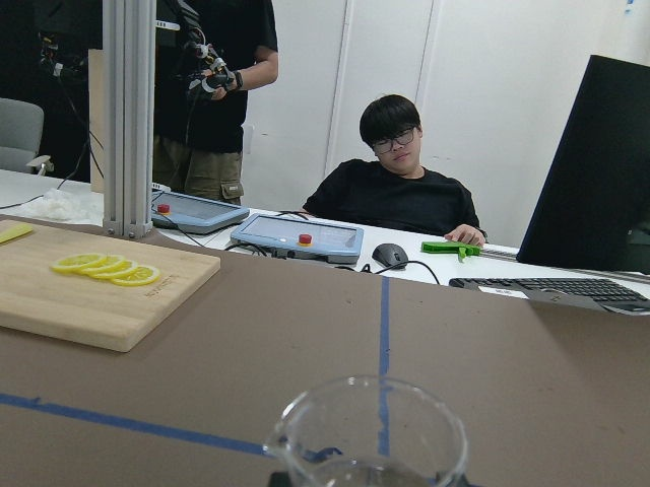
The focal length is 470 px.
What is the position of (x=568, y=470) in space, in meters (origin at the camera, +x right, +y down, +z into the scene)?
(0.186, 0.176, 0.360)

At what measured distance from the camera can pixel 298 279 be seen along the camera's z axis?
0.655 metres

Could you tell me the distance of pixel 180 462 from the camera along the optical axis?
0.319 meters

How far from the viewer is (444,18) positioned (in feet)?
7.648

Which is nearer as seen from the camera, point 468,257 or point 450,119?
point 468,257

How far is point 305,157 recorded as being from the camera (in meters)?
2.585

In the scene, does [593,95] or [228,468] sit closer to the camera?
[228,468]

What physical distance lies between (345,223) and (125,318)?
0.933m

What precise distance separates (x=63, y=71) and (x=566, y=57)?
7.325 feet

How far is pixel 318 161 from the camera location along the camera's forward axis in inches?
101.72

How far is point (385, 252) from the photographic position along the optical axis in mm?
1084

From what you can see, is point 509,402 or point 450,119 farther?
point 450,119

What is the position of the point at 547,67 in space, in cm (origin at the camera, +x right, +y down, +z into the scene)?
(111.5, -88.0, 236.0)

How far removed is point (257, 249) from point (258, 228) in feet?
0.308

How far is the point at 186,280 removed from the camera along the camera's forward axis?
55.9cm

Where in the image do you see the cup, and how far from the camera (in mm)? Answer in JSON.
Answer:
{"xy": [367, 436], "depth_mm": 243}

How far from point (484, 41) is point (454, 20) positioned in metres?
0.183

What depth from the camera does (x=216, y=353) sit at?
1.484 ft
